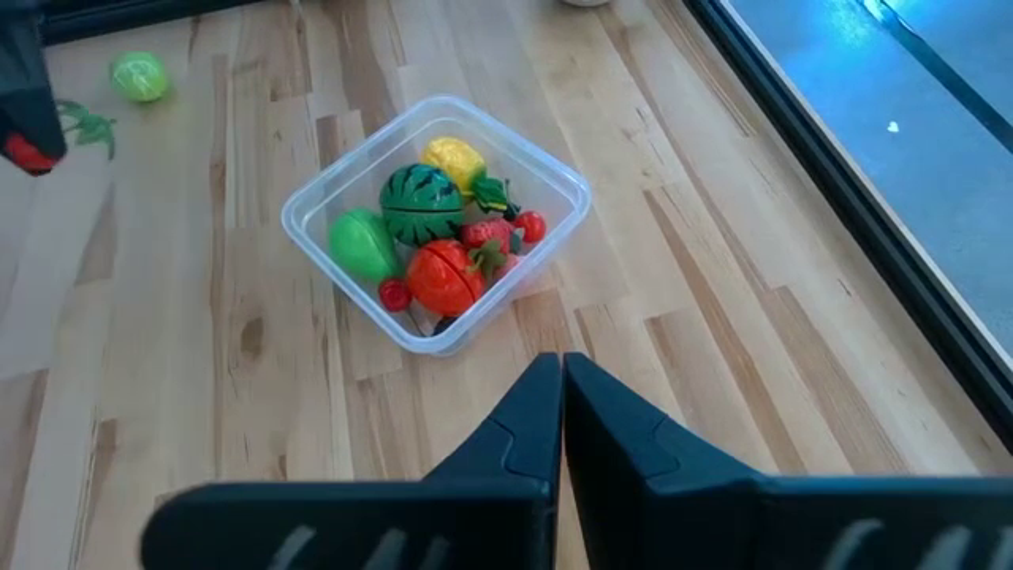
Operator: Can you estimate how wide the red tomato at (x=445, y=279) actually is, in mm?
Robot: From the image, the width of the red tomato at (x=445, y=279) is estimated at 52 mm.
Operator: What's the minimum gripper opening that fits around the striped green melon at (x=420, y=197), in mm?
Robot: To grasp the striped green melon at (x=420, y=197), the gripper must open about 56 mm.
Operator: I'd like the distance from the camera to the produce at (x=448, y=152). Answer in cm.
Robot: The range from the camera to the produce at (x=448, y=152) is 38.7 cm.
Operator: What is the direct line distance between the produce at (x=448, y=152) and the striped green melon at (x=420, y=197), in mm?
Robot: distance from the produce at (x=448, y=152) to the striped green melon at (x=420, y=197) is roughly 46 mm
